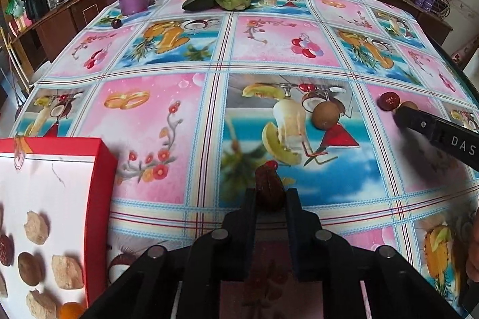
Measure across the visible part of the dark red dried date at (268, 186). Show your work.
Real span: about 1.6 cm
Edges: (256, 188), (283, 184)
Span in the image = sqrt((283 - 256)^2 + (188 - 184)^2) = 27 px
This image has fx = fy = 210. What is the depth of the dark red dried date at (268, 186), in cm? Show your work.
Distance from the camera = focal length * real span / span in the image = 210 * 1.6 / 27 = 12.4 cm
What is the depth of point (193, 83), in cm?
17.8
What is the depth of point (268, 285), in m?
0.099
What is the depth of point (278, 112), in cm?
16.9
